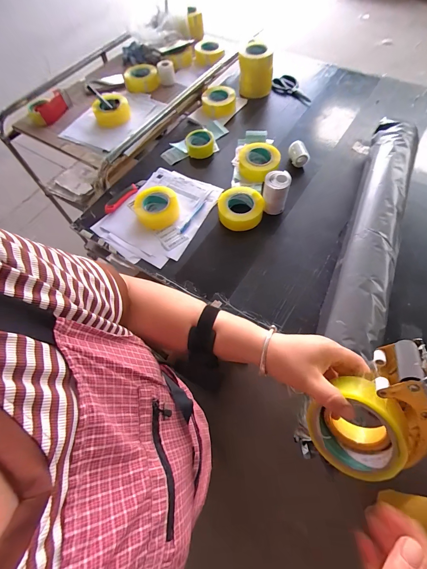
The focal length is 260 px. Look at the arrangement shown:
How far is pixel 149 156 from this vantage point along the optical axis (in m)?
0.998

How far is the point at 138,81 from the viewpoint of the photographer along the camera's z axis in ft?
3.639

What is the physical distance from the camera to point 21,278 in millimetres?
216

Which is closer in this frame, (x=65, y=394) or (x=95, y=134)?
(x=65, y=394)

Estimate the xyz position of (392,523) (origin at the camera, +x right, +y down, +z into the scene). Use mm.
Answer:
(165, 220, 243)

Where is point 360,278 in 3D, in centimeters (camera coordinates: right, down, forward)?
(31.8, -1.3, 57.0)

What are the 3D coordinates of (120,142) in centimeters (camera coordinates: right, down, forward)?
(-33.2, -50.9, 94.4)

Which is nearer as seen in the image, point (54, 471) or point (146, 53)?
point (54, 471)

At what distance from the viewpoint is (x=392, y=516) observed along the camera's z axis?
24.6 centimetres

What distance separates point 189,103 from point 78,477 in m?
1.223

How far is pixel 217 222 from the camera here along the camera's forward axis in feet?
2.598

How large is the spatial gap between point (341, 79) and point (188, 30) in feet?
2.461

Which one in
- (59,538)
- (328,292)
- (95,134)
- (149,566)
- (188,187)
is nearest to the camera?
(59,538)

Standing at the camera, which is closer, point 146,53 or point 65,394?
point 65,394

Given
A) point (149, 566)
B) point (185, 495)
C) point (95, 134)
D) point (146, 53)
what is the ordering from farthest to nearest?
1. point (146, 53)
2. point (95, 134)
3. point (185, 495)
4. point (149, 566)

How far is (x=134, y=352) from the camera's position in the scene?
31.1cm

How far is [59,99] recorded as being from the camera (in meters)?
1.082

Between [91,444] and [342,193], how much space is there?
87.3 cm

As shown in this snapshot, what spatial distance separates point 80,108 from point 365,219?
1.202m

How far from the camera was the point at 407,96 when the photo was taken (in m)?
1.001

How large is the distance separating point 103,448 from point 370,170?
875 mm

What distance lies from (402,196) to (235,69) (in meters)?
0.931

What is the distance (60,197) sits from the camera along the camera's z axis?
1.305 metres
